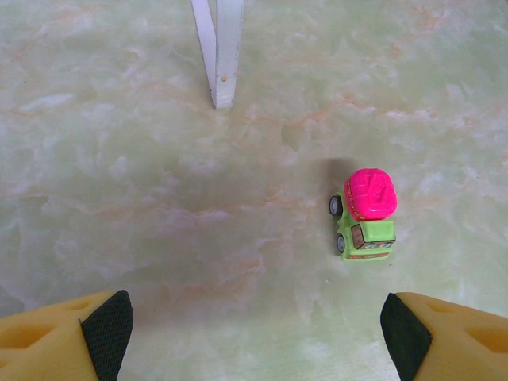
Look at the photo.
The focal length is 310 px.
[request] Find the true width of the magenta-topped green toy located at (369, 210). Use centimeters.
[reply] approximately 3.5 cm
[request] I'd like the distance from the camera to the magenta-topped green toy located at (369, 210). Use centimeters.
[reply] approximately 16.8 cm
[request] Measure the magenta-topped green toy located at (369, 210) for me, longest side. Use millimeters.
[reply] approximately 53 mm
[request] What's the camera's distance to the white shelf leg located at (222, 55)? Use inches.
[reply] approximately 6.1 in
